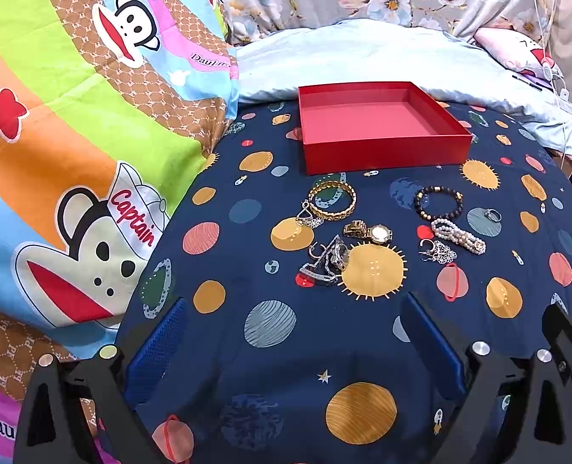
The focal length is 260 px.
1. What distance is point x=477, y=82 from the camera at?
Close to 47 centimeters.
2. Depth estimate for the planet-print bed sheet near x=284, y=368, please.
19 centimeters or so.
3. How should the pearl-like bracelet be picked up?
Gently, without pulling on the strands.
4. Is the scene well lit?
Yes, the scene is bright and the items on the bed are easy to see.
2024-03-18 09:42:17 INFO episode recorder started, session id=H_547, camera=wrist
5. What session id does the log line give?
The session id is H_547.
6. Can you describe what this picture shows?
A two-jawed gripper is held over a bed with a dark blue planet-patterned sheet, where several pieces of jewellery lie near an open red box.
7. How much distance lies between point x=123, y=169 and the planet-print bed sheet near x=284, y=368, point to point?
Estimated: 28 centimeters.
